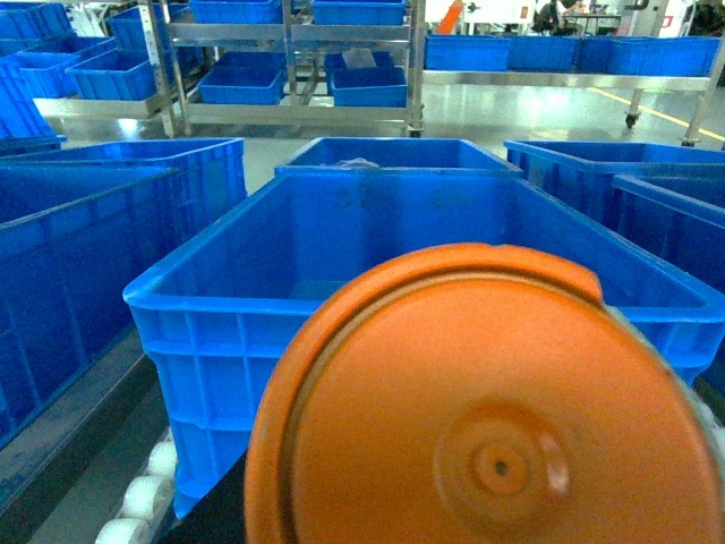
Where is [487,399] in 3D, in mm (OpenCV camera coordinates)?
(20, 20, 78)

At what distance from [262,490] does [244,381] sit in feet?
0.587

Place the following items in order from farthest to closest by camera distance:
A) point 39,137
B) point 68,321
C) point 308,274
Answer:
point 39,137 → point 308,274 → point 68,321

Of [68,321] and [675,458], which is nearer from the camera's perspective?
[675,458]

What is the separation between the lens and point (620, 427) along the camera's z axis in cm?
7.6

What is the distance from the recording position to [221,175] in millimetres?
910

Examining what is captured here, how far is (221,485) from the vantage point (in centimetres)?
8.3

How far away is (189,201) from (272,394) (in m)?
0.745

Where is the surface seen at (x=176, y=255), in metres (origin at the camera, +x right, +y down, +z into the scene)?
(-0.126, -0.017, 0.295)

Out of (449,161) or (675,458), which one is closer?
(675,458)

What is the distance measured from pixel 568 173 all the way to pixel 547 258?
713 millimetres

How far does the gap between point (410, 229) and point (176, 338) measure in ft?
1.432

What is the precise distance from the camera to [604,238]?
347 millimetres

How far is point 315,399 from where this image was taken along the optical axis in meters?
0.079

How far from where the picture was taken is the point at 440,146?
104.3 cm

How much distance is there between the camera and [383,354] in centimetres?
8.0

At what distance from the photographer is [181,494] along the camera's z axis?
281mm

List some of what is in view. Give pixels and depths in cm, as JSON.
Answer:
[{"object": "orange cap", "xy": [488, 418], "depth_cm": 7.7}]
